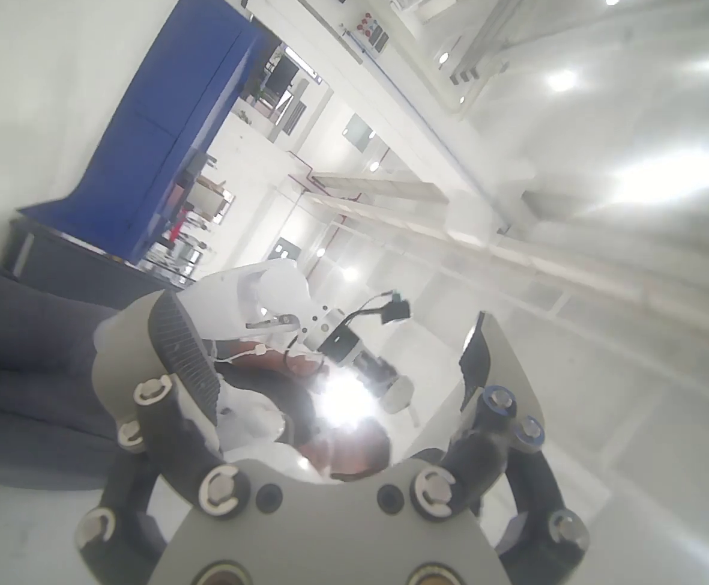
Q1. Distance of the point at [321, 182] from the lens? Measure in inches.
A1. Maybe 328.3 in.

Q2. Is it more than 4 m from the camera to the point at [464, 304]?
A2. yes

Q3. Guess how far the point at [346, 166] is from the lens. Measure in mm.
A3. That's 7828 mm.

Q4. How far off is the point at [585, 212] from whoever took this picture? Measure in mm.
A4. It's 4464 mm away.

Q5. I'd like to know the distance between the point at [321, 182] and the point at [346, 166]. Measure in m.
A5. It comes to 0.918 m.

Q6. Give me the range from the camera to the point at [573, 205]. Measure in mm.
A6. Roughly 4579 mm.

